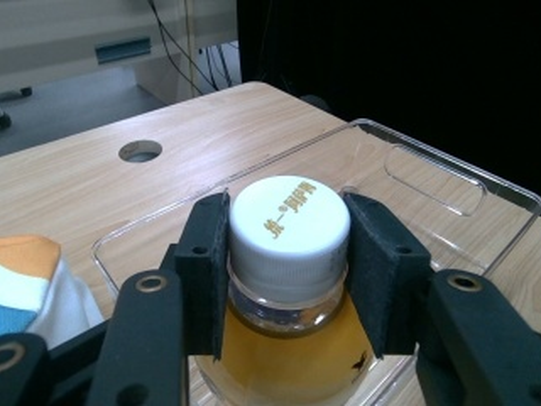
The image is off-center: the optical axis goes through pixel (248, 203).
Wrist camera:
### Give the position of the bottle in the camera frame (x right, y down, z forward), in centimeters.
(1.1, 3.4, 8.2)

